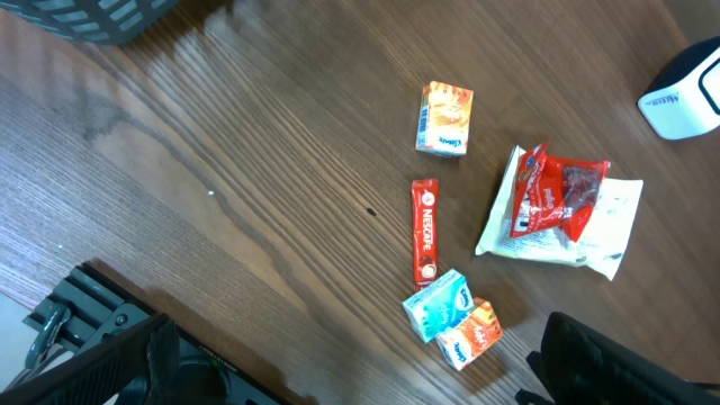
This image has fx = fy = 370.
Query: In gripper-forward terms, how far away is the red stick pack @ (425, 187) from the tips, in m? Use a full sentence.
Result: In the pointing direction, the distance still to close between the jaws and the red stick pack @ (425, 187) is 0.309 m.
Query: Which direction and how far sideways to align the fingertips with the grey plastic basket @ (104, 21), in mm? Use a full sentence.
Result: Measured sideways from the fingers, the position of the grey plastic basket @ (104, 21) is 190 mm to the left.
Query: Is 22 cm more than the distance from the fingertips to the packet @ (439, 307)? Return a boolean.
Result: False
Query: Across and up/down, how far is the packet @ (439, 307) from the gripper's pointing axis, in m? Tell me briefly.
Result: You'd move 0.086 m to the right and 0.206 m down.
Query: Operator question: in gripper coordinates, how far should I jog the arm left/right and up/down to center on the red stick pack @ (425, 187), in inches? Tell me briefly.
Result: Move 2.9 in to the right and 3.7 in down.
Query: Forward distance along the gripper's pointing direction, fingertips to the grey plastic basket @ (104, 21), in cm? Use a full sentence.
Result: The approach depth from the fingertips to the grey plastic basket @ (104, 21) is about 22.9 cm.
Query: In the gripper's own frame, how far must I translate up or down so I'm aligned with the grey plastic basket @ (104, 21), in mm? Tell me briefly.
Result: You'd move 75 mm up.
